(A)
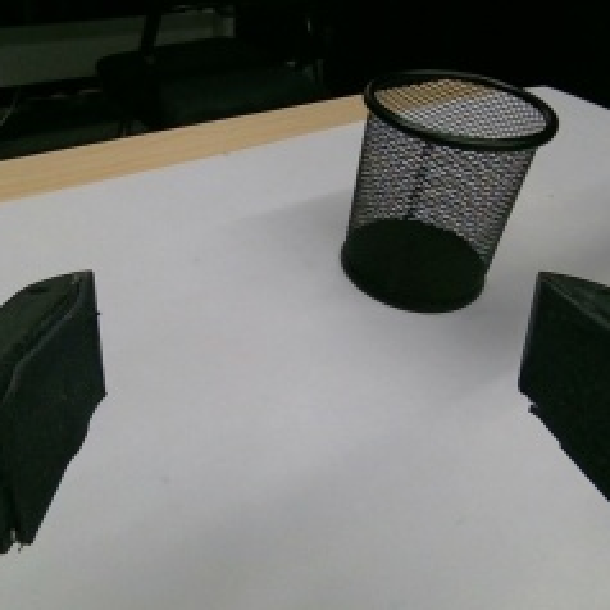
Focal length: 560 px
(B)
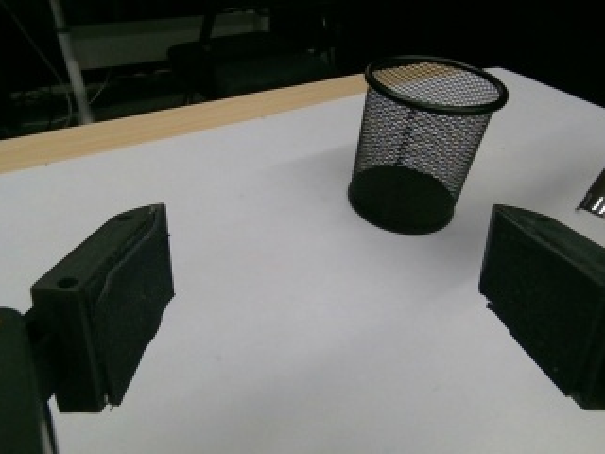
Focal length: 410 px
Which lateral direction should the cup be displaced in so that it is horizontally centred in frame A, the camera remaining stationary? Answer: left
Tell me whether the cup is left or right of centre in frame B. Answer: right
